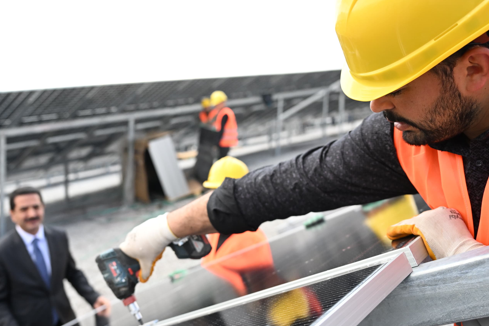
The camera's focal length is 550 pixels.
The distant worker at (34, 282) appears at a camera distance of 278 cm.
The white work glove at (437, 232) appears at a camera distance of 118 cm.
The point at (281, 190) appears at a camera distance of 157 cm.
The point at (485, 81) appears at a camera distance of 116 cm.
The point at (434, 223) appears at a camera distance of 119 cm.
The point at (448, 273) appears at a camera distance of 100 cm.
As the crow flies, the point at (448, 273) to the distant worker at (34, 282) is 222 cm.
